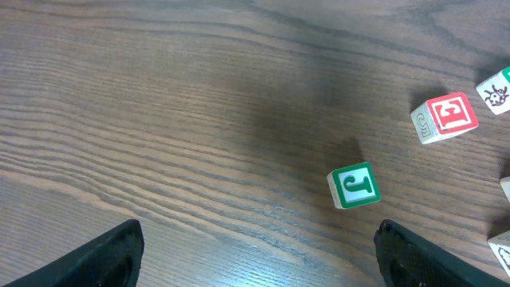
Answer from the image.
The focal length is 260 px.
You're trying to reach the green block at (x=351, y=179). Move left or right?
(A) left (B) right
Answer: (B) right
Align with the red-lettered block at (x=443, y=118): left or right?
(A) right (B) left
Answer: (A) right
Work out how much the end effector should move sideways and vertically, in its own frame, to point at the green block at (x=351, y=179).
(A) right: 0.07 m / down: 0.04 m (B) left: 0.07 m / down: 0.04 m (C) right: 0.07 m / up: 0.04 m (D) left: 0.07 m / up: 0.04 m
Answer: (A) right: 0.07 m / down: 0.04 m
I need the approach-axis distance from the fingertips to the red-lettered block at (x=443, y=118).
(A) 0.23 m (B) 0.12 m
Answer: (B) 0.12 m
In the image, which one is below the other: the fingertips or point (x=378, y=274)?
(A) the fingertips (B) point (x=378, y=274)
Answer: (B) point (x=378, y=274)
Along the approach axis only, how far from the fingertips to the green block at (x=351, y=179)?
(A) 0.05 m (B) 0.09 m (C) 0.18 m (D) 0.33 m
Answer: (B) 0.09 m
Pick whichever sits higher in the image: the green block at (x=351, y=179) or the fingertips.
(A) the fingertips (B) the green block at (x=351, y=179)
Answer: (B) the green block at (x=351, y=179)
